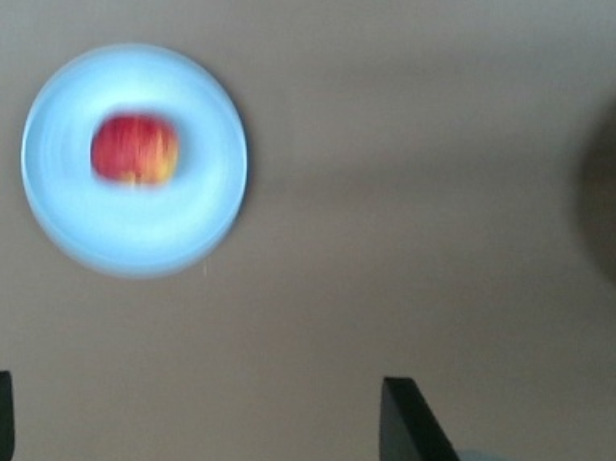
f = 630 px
[request] Along a one-metre shelf, which could you line up more of, end to end: the blue plate located at 120,228 or the apple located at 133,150?
Options: the apple | the blue plate
[reply] the apple
[request] If the blue plate located at 120,228 and the apple were moved into a crowded drawer, which would need the larger clear patch, the apple or the blue plate located at 120,228?
Options: the apple | the blue plate
[reply] the blue plate
[request] Which way should the apple slide to get farther from the centre of the photo, right or left?
Options: right | left
[reply] left
